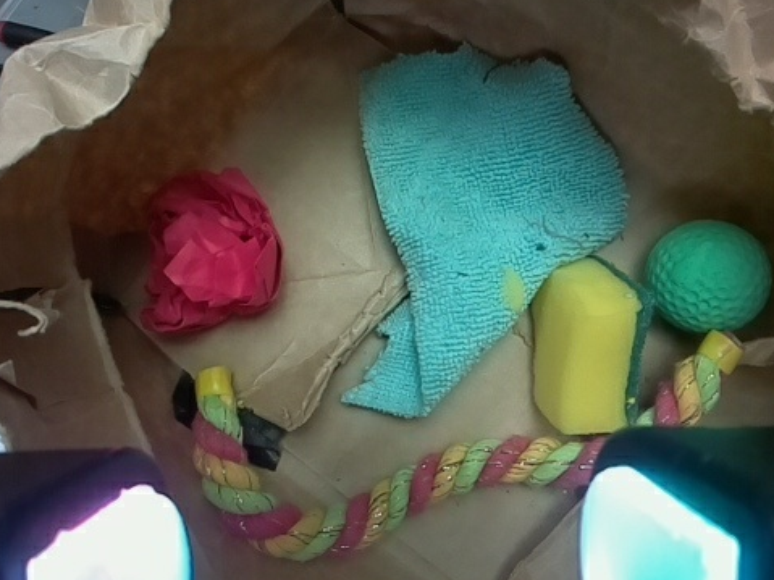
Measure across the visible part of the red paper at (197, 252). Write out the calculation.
Actual size ≈ 4.2 cm
Edge pixels: (151, 252), (280, 252)
Size in pixels = 280 − 151 = 129 px
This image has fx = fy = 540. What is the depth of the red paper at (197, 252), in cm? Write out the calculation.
Depth = focal length × actual size ÷ size in pixels = 540 × 4.2 ÷ 129 = 17.6 cm
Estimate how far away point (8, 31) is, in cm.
33.2
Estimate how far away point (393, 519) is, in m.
0.193
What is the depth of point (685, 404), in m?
0.169
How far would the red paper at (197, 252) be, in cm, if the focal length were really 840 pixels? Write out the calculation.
Depth = focal length × actual size ÷ size in pixels = 840 × 4.2 ÷ 129 = 27.3 cm
